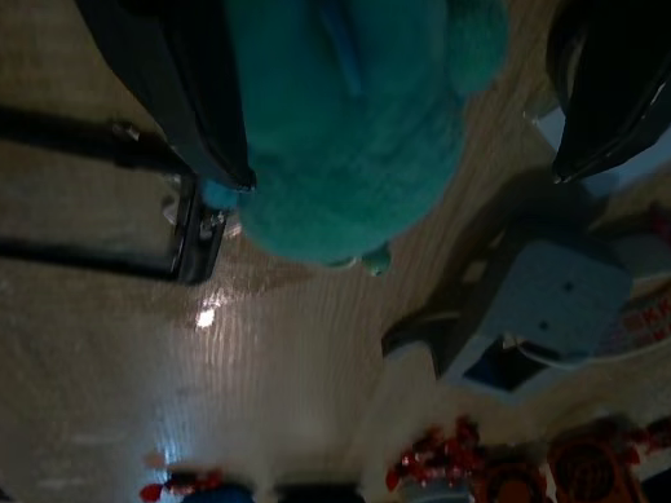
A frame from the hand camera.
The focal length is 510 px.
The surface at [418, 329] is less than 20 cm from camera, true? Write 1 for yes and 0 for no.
0
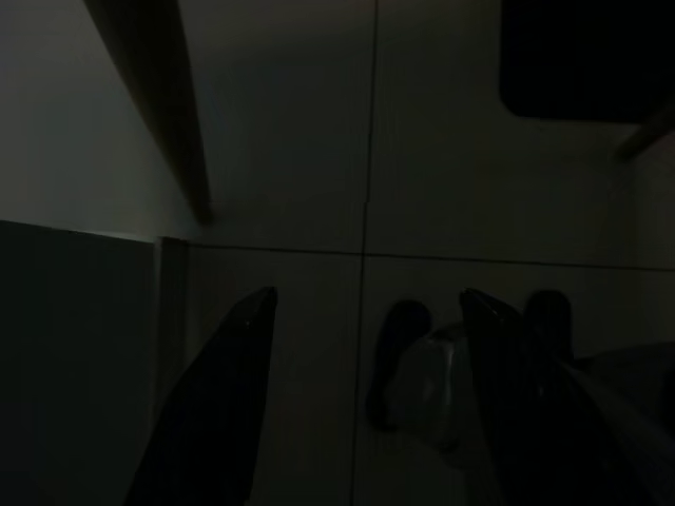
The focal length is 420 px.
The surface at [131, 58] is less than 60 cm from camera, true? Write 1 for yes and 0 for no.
1
